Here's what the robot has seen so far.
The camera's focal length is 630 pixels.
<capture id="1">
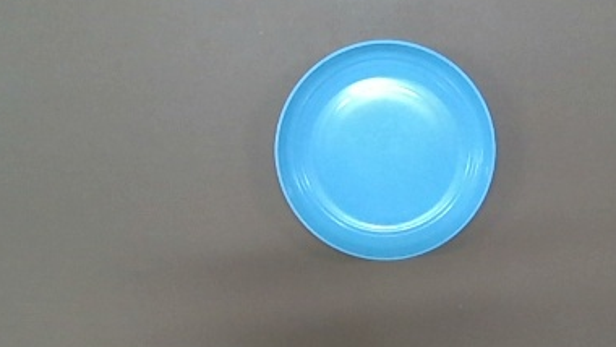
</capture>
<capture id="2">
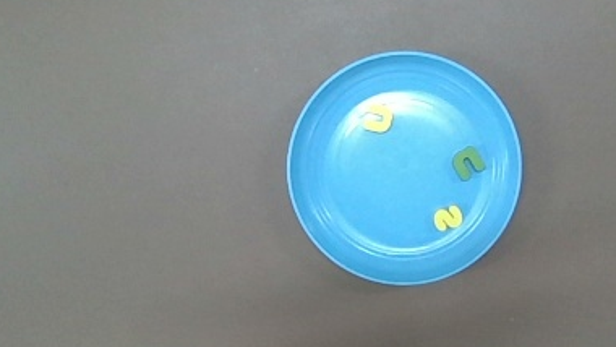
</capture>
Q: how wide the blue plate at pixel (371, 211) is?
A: 19.9 cm
